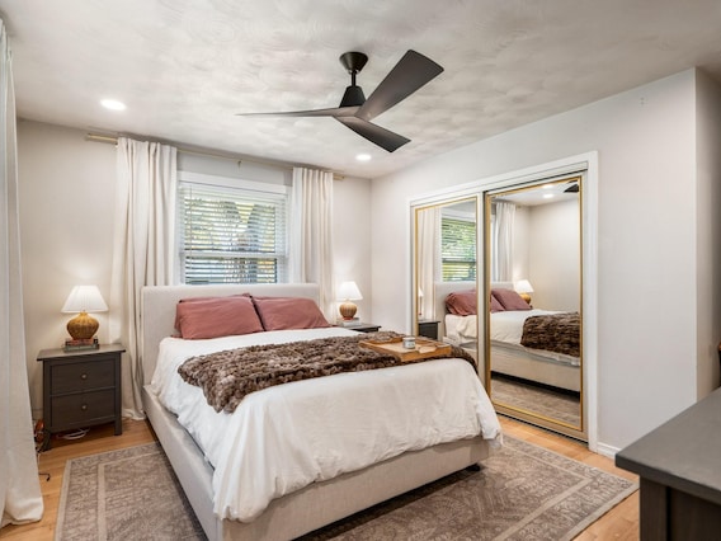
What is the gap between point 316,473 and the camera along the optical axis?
1790 mm

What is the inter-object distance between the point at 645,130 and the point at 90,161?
4.35 meters

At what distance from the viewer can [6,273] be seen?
6.40 ft

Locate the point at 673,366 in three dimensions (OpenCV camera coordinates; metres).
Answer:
(1.97, 0.60, 2.53)

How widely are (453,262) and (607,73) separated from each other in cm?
204

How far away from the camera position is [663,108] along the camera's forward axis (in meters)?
2.59

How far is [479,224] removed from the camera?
3.80 meters

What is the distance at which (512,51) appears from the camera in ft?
7.49

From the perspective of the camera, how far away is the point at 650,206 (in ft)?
8.66

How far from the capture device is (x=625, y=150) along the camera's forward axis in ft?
9.09

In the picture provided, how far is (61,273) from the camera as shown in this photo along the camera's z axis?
3.33 metres

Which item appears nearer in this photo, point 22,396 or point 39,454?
point 22,396

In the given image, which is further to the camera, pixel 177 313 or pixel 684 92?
pixel 177 313

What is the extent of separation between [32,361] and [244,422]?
2.65m

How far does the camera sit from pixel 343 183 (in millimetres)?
5001

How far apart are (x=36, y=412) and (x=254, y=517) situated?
9.00 ft

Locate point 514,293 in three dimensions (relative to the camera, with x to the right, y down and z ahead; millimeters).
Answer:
(1390, 212, 3604)

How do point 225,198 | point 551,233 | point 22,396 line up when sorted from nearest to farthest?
point 22,396, point 551,233, point 225,198

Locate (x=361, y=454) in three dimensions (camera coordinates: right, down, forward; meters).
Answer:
(0.00, 0.90, 1.94)

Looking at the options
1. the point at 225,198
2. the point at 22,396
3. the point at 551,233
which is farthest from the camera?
the point at 225,198

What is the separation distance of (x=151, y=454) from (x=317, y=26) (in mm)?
2952

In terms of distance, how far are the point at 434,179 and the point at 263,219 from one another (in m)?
1.93
